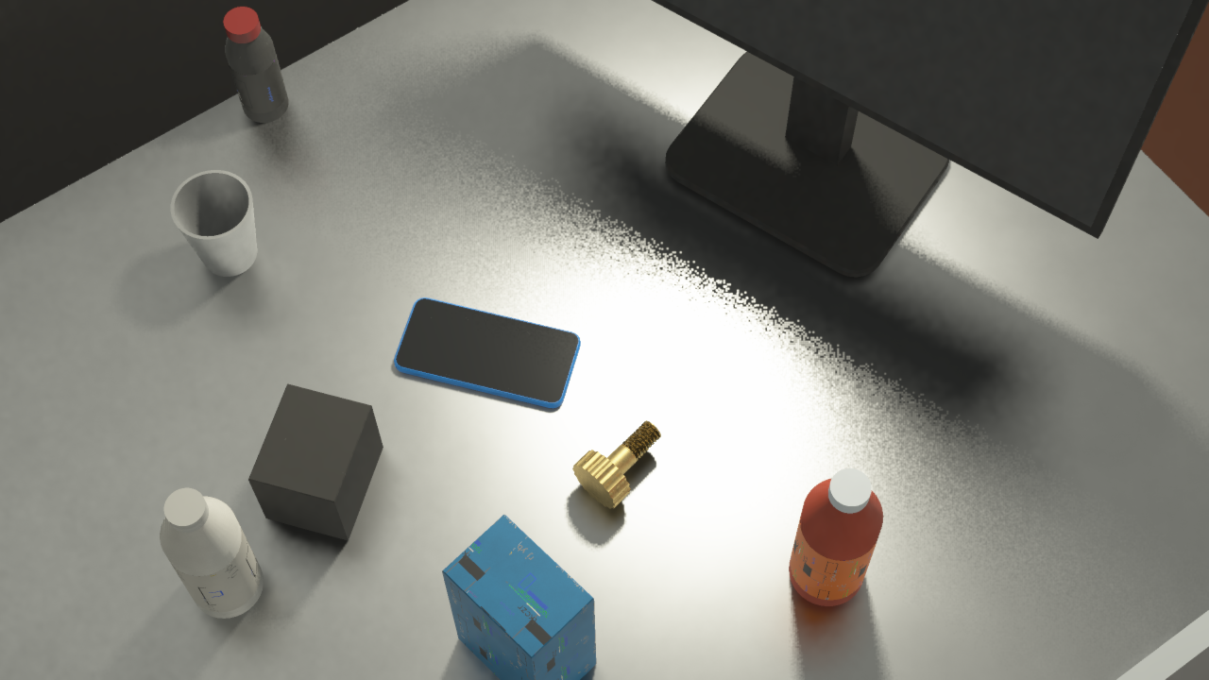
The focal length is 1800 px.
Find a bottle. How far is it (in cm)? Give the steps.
Pixel: (211, 553)
Opposite edges: (176, 572), (243, 531)
Size in the image = √((243 − 176)² + (572 − 531)²) = 79 px
Physical size ≈ 5.7 cm
Distance from the camera = focal length × physical size / size in the image = 1800 × 5.7 / 79 = 129.9 cm
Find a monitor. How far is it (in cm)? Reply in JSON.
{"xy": [936, 84], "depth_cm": 142.5}
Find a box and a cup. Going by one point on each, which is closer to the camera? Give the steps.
Box: at (316, 462), depth ≈ 140.7 cm
Cup: at (217, 214), depth ≈ 157.8 cm
Depths: 140.7 < 157.8
Closer to the camera: box
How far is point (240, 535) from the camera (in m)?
1.36
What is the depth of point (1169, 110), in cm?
258.5
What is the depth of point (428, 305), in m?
1.56
